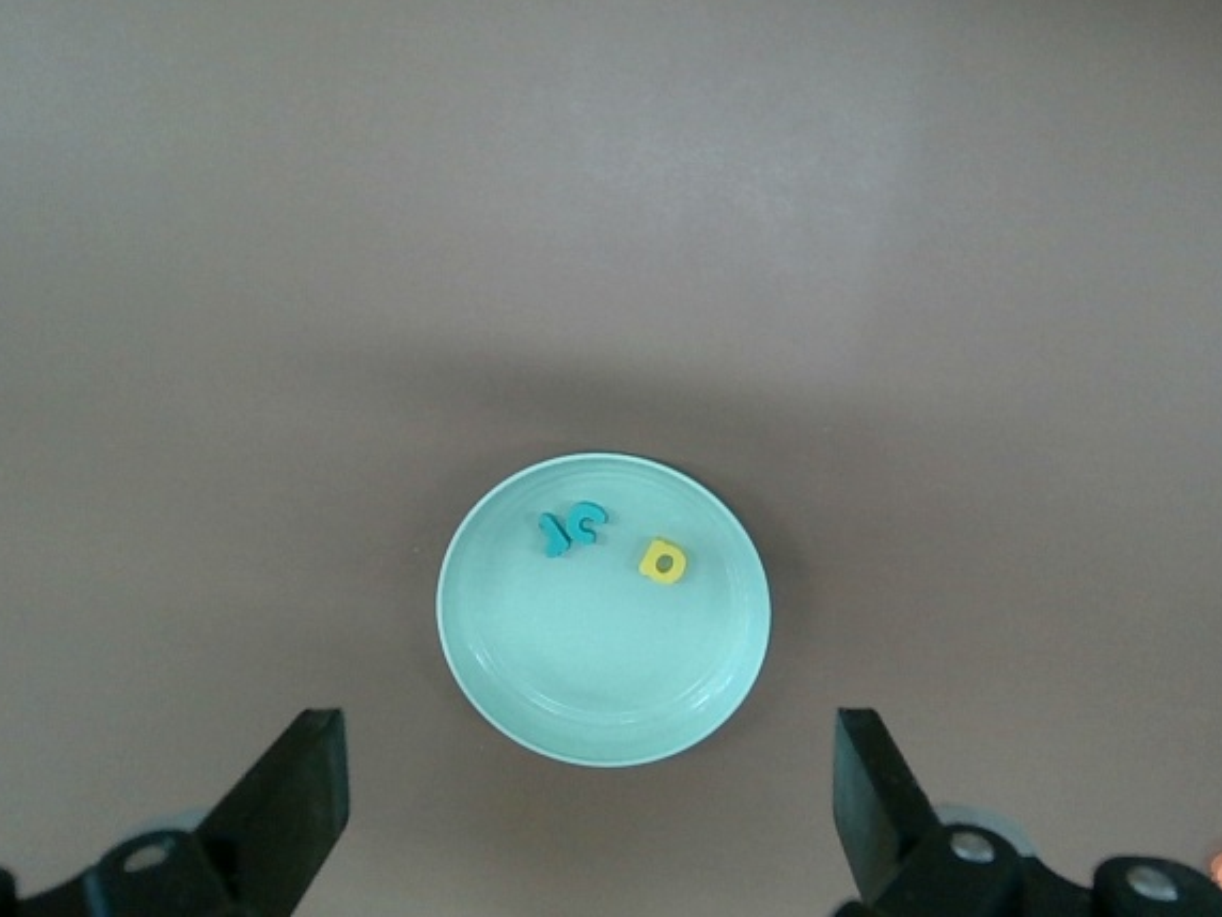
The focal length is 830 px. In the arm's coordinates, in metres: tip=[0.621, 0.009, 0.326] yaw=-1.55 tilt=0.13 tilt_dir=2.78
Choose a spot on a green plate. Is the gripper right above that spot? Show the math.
Green plate: at (597, 672)
Spot straight below the gripper: (655, 400)
Error right in the image ≈ -0.041 m
Error up in the image ≈ -0.170 m
Image right, in the arm's axes = (cos(yaw), sin(yaw)) = (cos(-1.55), sin(-1.55)) = (0.021, -1.000)
Image up, in the arm's axes = (-sin(yaw), cos(yaw)) = (1.000, 0.021)
Move = error right × image right + error up × image up = -0.041 × (0.021, -1.000) + (-0.170) × (1.000, 0.021) = (-0.171, 0.037) m
Target = tip + move = (0.621, 0.009) + (-0.171, 0.037) = (0.450, 0.046) m
Distance to move = √((-0.171)² + 0.037²) = 0.175 m
Lined up (within 0.02 m)? 0.175 ≥ 0.02, so no
